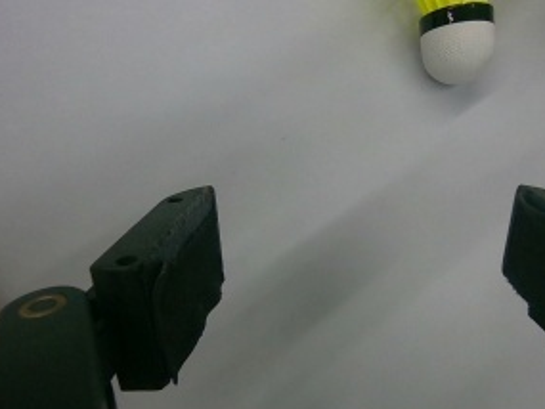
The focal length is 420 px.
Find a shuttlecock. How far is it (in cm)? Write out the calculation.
Pixel: (457, 23)
Edges: (421, 42), (492, 42)
Span in pixels = 492 − 421 = 71 px
Real span ≈ 2.4 cm
Depth = focal length × real span ÷ span in pixels = 420 × 2.4 ÷ 71 = 14.2 cm
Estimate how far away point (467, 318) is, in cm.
15.0
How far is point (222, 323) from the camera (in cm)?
14.1
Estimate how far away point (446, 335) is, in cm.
14.8
